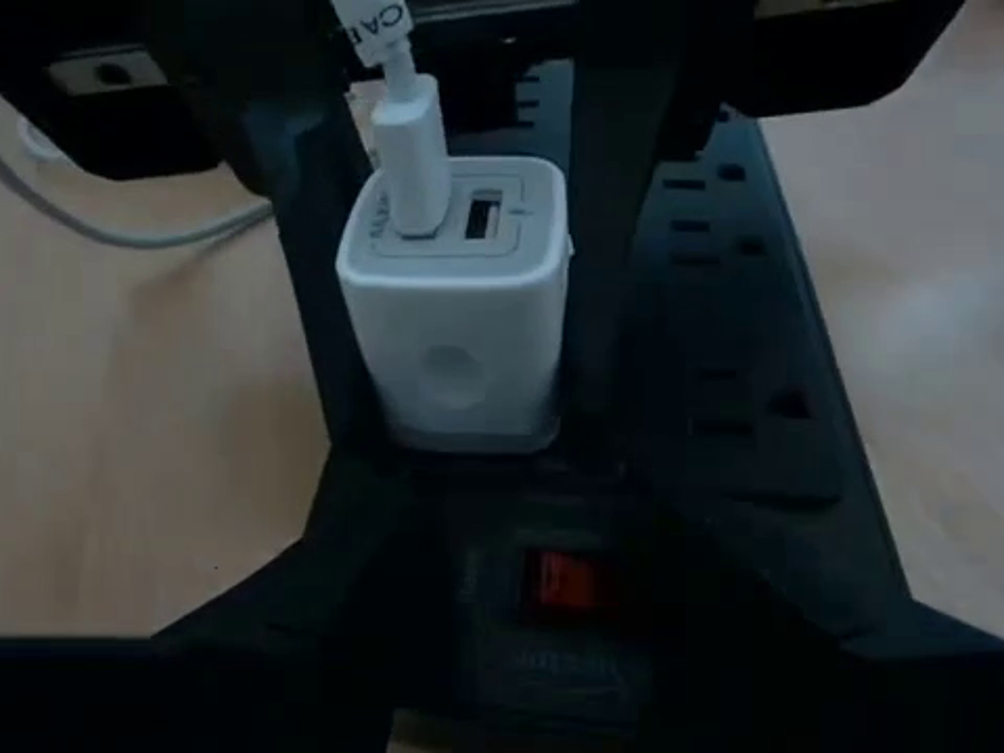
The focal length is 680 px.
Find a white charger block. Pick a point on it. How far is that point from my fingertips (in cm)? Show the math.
Where the fingertips would meet: at (525, 494), depth ≈ 10.9 cm
White charger block: at (452, 295), depth ≈ 8.6 cm
Forward = object depth − fingertip depth = 8.6 − 10.9 = -2.3 cm
Right of the fingertips ≈ -1.1 cm
Down from the fingertips ≈ -2.9 cm
Straight-line distance = √(forward² + right² + down²) = √((-2.3)² + (-1.1)² + (-2.9)²) = 3.9 cm
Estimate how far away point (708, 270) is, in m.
0.137
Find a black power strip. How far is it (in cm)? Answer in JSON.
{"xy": [735, 314], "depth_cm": 12.9}
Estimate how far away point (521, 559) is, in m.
0.101
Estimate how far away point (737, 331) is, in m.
0.126
